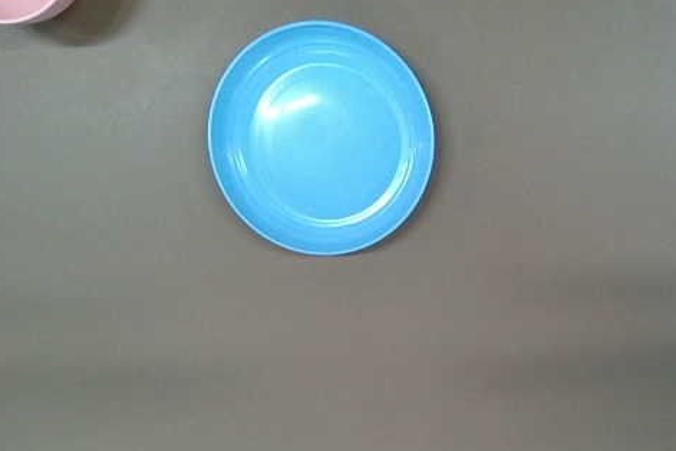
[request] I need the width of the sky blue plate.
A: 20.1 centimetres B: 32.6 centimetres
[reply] A: 20.1 centimetres
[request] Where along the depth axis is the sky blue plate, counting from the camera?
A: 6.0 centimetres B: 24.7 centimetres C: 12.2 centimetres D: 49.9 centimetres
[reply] D: 49.9 centimetres
